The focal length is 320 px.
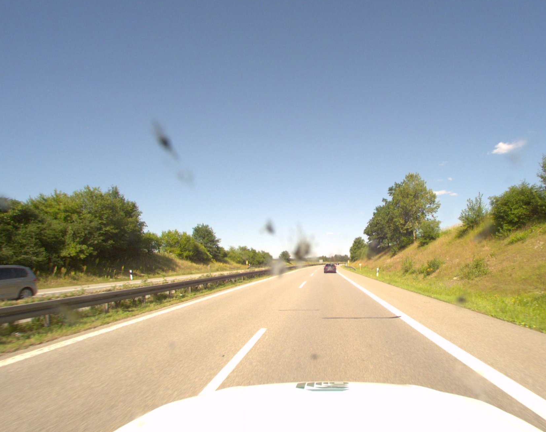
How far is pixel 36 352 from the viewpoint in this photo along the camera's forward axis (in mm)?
5830

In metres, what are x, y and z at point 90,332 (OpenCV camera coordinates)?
(-3.92, 2.54, 7.40)

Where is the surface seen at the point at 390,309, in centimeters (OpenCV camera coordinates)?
(377, 291, 953)

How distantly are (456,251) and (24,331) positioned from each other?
2870 cm

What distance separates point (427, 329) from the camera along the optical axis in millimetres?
6376

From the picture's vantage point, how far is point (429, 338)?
5.68 meters

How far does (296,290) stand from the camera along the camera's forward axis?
1653 cm

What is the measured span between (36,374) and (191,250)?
195 ft

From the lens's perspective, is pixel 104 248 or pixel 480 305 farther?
pixel 104 248

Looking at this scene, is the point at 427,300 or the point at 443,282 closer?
the point at 427,300

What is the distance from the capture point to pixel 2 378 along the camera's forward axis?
4.53 meters

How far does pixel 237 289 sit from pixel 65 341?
11.2m

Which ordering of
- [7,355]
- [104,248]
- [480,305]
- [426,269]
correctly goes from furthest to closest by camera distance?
[104,248] → [426,269] → [480,305] → [7,355]

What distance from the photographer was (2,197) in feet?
98.9

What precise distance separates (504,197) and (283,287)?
18.0 metres

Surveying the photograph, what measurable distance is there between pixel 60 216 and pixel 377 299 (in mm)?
33362

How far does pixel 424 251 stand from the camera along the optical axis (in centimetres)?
3782

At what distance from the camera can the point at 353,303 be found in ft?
36.0

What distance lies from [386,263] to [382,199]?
14.7 m

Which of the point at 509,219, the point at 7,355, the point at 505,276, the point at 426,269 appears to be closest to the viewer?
the point at 7,355

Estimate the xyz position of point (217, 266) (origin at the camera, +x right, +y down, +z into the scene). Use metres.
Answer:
(-11.35, 10.92, 70.51)

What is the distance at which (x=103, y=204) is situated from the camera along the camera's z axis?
38.4 metres

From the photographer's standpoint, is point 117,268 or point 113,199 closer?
point 117,268
